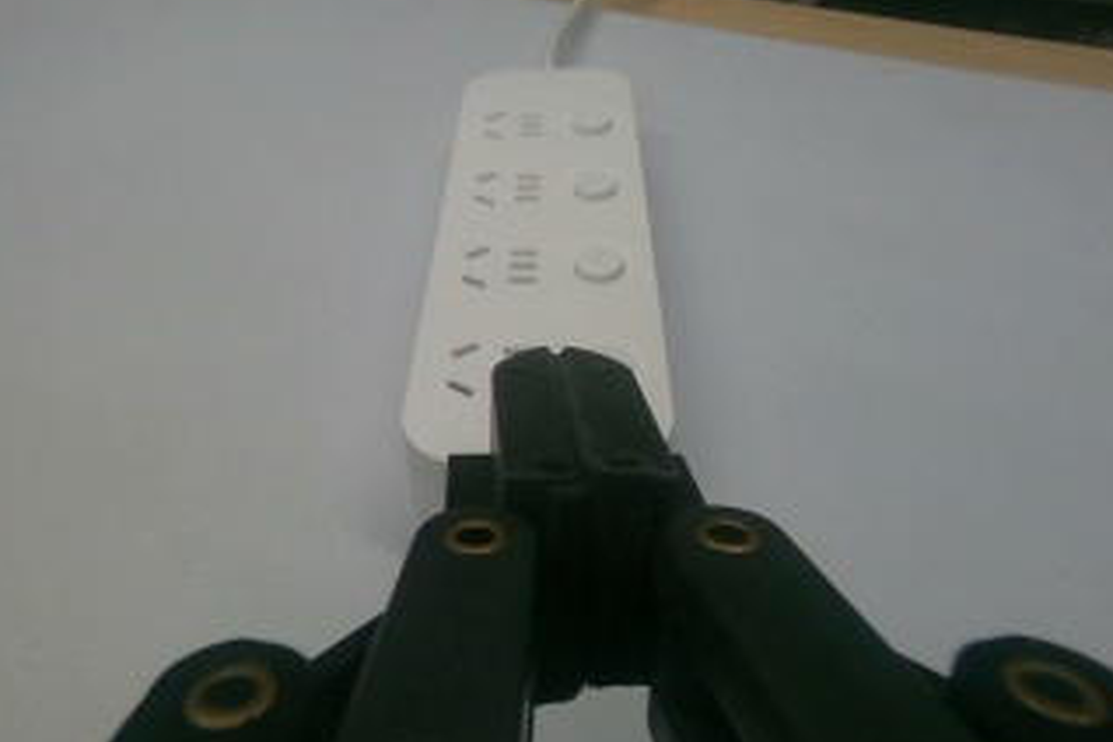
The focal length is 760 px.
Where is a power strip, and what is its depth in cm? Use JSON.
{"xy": [544, 260], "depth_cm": 22.9}
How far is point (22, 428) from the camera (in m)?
0.23
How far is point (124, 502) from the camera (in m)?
0.21
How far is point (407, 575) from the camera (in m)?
0.07
